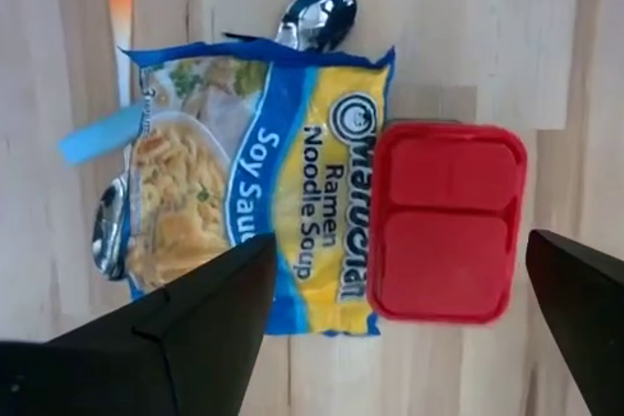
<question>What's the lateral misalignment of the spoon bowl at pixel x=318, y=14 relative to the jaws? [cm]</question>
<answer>left: 3.6 centimeters</answer>
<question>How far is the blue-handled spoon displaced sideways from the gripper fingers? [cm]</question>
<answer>left: 13.9 centimeters</answer>
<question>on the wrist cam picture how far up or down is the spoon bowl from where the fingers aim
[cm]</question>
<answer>up: 6.2 centimeters</answer>
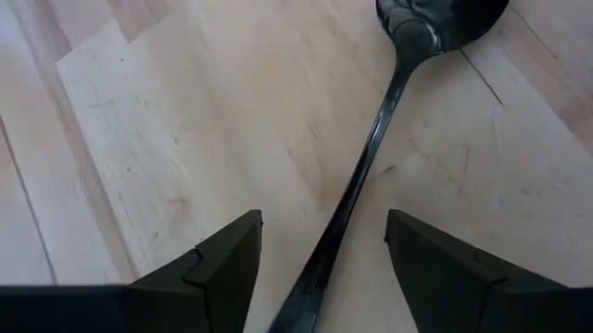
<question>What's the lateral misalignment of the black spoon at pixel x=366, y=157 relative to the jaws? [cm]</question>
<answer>right: 1.6 centimeters</answer>
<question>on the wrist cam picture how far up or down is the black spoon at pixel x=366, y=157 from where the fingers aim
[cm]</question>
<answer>up: 2.0 centimeters</answer>
